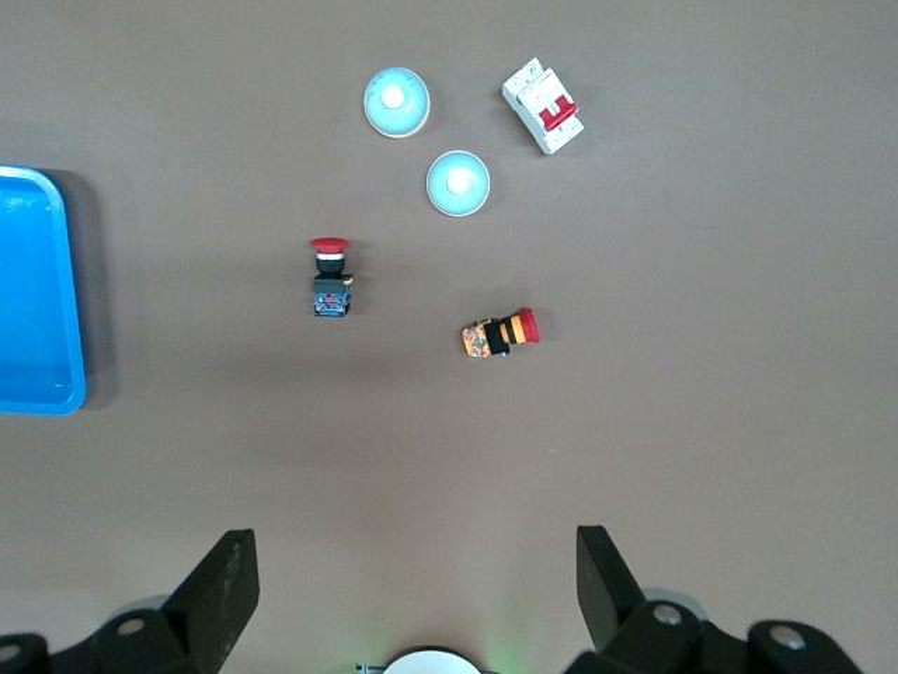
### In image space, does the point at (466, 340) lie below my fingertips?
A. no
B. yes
A. no

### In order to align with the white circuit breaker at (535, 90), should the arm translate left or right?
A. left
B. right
B. right

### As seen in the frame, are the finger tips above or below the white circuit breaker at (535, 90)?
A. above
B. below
B. below

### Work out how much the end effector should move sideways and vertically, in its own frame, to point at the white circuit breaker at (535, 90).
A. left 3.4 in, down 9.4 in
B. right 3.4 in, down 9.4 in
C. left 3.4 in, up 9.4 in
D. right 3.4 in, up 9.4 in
D. right 3.4 in, up 9.4 in

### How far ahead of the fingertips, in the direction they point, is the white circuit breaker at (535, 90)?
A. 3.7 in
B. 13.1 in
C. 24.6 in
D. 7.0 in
B. 13.1 in

